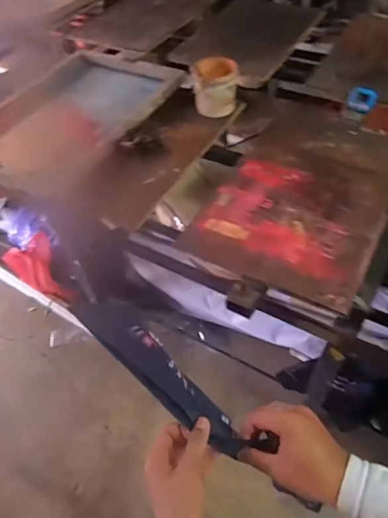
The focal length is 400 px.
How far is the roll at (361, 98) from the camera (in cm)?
117.2
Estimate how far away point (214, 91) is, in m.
1.137
